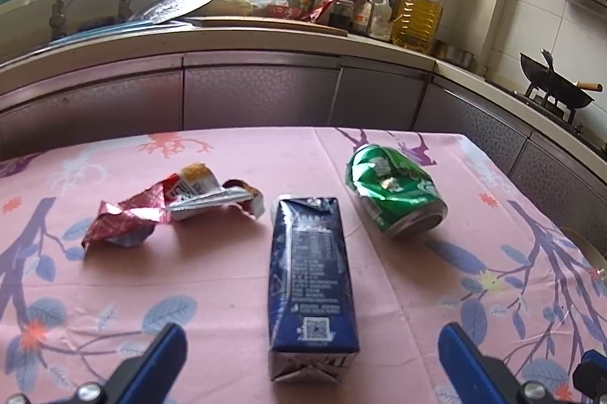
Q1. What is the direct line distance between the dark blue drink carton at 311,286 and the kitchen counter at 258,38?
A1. About 56.5 centimetres apart.

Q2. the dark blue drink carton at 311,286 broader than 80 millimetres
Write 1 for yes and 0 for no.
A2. 0

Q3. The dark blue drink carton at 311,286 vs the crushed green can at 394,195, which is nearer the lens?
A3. The dark blue drink carton, by the look of it.

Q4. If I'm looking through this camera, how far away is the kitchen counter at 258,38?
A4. Close to 50.4 centimetres.

